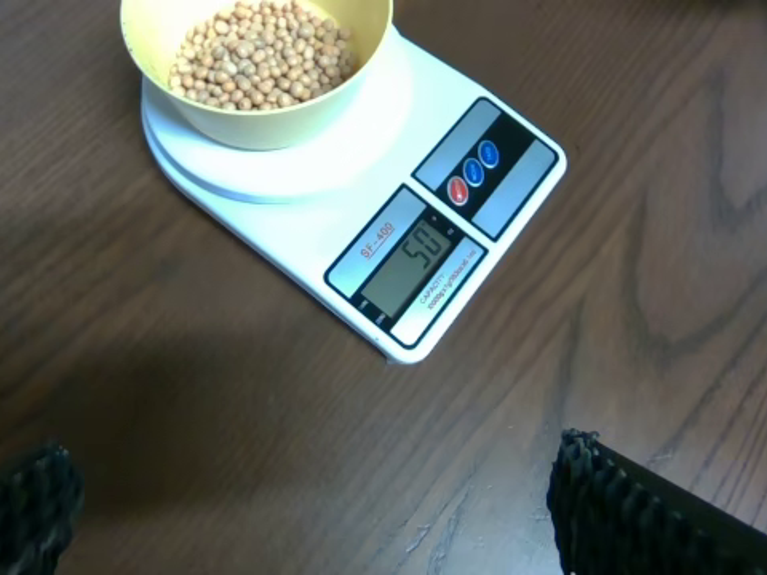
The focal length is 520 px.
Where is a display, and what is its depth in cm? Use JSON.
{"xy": [413, 262], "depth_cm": 25.4}
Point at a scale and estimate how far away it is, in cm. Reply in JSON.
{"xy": [387, 208], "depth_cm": 26.0}
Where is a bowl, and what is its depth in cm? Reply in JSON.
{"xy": [230, 126], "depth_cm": 22.2}
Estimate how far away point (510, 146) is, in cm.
27.7
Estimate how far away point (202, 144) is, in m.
0.253
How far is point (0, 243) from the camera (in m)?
0.275
